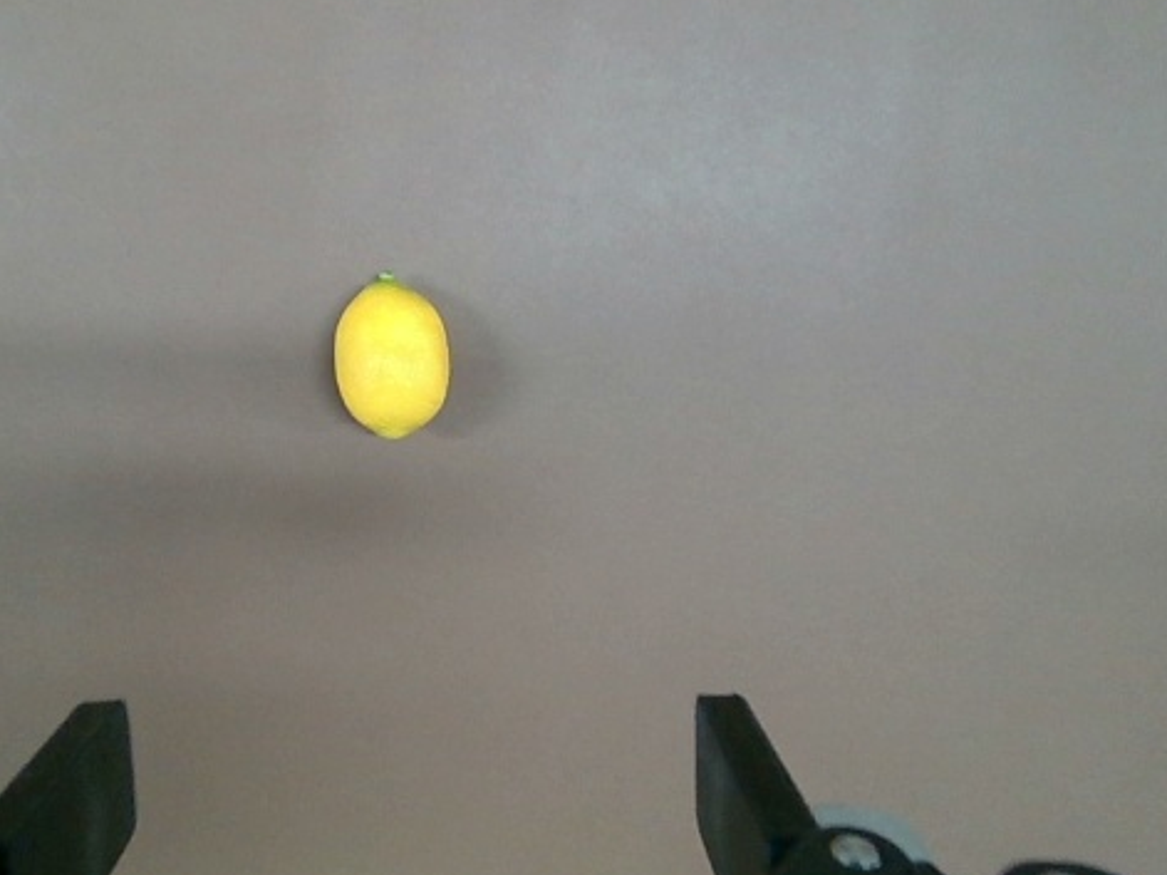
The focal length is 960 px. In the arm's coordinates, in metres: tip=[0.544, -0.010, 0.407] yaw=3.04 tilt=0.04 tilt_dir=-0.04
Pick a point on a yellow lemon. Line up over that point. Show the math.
Yellow lemon: at (392, 358)
Spot straight below the gripper: (485, 378)
Error right in the picture ≈ -0.048 m
Error up in the picture ≈ 0.019 m
Picture right, in the arm's axes = (cos(yaw), sin(yaw)) = (cos(3.04), sin(3.04)) = (-0.995, 0.101)
Picture up, in the arm's axes = (-sin(yaw), cos(yaw)) = (-0.101, -0.995)
Move = error right × picture right + error up × picture up = -0.048 × (-0.995, 0.101) + 0.019 × (-0.101, -0.995) = (0.046, -0.024) m
New position = tip + move = (0.544, -0.010) + (0.046, -0.024) = (0.590, -0.034) m
Distance to move = √(0.046² + (-0.024)²) = 0.052 m
Lined up to begin with (within 0.02 m)? 0.052 ≥ 0.02, so no
